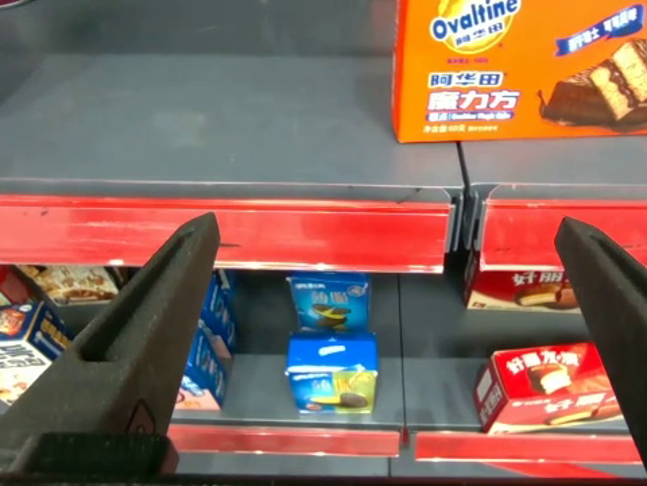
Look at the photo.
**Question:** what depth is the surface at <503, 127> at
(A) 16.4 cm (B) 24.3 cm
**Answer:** B

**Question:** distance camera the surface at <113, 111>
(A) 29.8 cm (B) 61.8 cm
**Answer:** A

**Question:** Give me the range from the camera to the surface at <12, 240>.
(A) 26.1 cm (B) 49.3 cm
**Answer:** A

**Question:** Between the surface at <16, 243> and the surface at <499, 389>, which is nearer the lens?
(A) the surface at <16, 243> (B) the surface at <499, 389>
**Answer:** A

